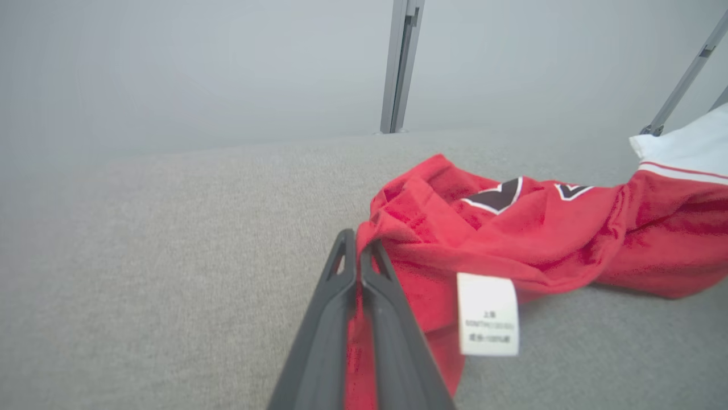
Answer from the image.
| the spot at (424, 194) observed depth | 6.2 in |
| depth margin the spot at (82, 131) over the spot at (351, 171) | 8.7 in |
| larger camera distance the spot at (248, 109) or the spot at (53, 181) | the spot at (248, 109) |
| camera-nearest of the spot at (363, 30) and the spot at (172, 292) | the spot at (172, 292) |
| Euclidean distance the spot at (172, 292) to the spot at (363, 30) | 23.2 in |
